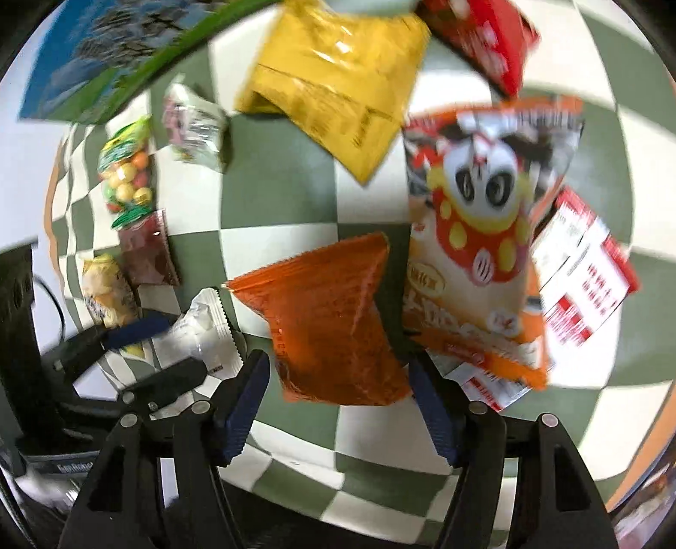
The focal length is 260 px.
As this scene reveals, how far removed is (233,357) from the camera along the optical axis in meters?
0.158

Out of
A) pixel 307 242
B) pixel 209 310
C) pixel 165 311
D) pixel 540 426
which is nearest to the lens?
pixel 540 426

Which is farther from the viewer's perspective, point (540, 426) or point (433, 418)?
point (433, 418)

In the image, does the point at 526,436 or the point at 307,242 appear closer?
the point at 526,436

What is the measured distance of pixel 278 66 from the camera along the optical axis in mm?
90

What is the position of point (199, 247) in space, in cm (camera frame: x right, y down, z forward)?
(-8.6, -1.8, 14.7)

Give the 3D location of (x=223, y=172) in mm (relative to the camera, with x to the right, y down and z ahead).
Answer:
(-63, -58, 130)

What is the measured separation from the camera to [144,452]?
4.6 cm

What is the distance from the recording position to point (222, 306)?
0.153 metres

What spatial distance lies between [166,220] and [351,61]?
15.2 cm

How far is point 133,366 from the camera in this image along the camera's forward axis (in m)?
0.240

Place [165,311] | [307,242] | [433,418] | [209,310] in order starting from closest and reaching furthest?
[433,418], [307,242], [209,310], [165,311]

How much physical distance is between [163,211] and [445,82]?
0.604 ft

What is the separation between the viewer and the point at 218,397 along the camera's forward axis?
0.249 feet

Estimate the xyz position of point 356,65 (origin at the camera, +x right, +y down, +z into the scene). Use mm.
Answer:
(7, -84, 81)

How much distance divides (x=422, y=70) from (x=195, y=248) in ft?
0.507

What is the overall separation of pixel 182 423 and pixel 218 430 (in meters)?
0.012

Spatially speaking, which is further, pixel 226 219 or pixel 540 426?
pixel 226 219

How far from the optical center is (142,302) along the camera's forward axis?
197 mm

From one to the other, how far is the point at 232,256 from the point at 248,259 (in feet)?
0.038

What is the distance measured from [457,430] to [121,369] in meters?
0.393

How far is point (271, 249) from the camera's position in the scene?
0.131 metres

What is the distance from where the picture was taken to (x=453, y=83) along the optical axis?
7.5 centimetres
